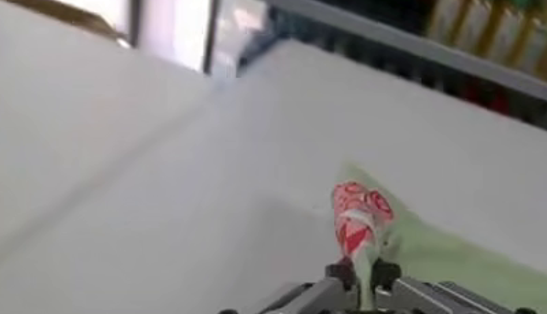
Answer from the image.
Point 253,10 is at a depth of 1542 mm.
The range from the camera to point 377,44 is 1245 mm.
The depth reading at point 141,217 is 275 mm.
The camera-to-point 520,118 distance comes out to 1173 mm.
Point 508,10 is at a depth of 948 mm.
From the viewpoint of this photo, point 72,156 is 309 mm away.
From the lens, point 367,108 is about 464 mm away.
